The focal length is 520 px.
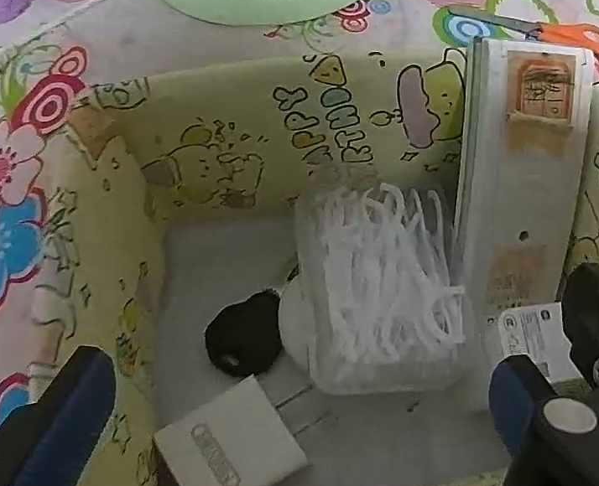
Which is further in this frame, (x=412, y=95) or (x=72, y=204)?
(x=412, y=95)

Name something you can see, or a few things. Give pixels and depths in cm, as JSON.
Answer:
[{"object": "pale green fabric storage box", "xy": [210, 121], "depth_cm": 17.9}, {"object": "white charger block", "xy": [231, 457], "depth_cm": 17.1}, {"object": "long white power strip", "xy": [524, 163], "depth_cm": 16.6}]

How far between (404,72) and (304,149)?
0.049m

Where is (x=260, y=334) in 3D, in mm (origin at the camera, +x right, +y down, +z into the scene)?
(-16, 38, 209)

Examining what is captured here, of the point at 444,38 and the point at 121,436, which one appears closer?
the point at 121,436

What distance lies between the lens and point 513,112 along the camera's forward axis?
0.513 ft

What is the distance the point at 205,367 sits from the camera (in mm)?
209

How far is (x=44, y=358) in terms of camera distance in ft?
0.402

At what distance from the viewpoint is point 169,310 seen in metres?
0.220

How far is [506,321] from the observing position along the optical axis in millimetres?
159

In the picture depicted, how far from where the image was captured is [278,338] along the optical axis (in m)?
0.208

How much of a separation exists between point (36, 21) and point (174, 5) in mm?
117

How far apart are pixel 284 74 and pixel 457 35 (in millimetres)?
195

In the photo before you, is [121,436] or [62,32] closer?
[121,436]

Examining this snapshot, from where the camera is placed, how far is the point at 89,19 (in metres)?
0.329

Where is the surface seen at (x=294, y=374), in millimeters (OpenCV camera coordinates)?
(-2, 54, 207)

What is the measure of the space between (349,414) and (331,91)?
0.412 ft

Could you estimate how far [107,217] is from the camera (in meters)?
0.170
